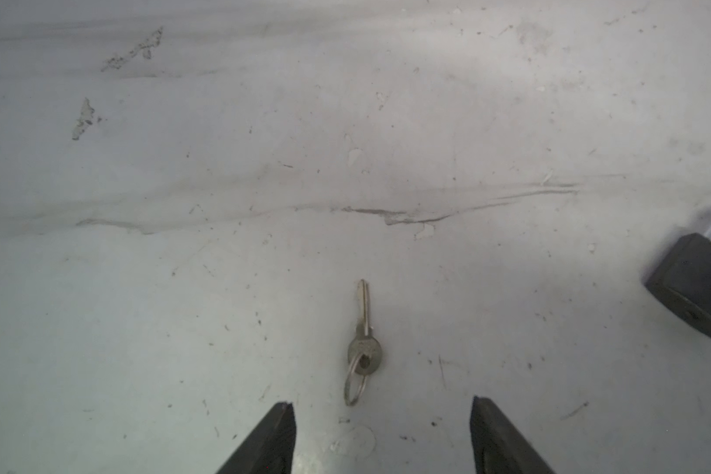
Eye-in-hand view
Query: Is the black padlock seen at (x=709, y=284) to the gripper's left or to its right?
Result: Confirmed: right.
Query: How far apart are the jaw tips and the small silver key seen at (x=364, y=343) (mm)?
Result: 43 mm, roughly.
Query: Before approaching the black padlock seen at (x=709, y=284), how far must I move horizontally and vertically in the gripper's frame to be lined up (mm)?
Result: The gripper should go 134 mm right and 22 mm up.
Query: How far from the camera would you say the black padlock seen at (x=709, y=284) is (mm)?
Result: 118 mm, roughly.
